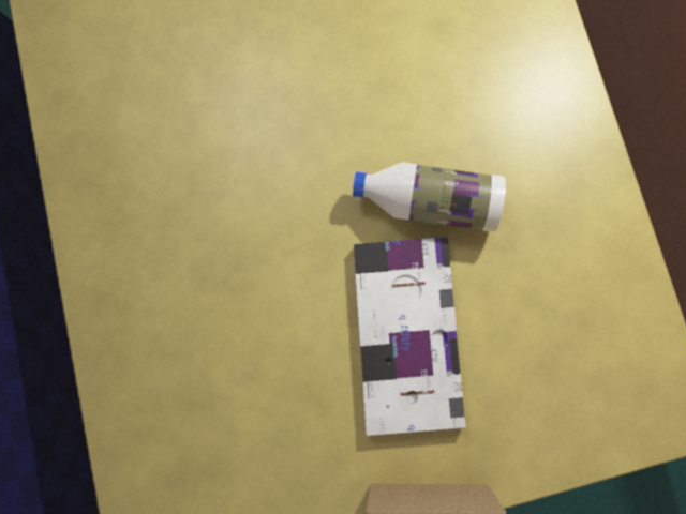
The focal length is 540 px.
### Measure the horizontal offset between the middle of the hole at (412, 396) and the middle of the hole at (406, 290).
~12.0 centimetres

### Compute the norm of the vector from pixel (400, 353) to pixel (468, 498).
~16.6 centimetres

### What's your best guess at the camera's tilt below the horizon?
~80°

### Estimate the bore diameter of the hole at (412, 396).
~1.4 centimetres

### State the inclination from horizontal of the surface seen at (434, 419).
~0°

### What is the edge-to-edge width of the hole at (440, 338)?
~2.1 centimetres

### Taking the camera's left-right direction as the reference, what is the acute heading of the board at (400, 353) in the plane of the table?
~86°

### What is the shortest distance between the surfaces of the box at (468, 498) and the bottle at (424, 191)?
~28.6 centimetres

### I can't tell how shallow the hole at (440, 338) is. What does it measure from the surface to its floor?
~0.6 centimetres

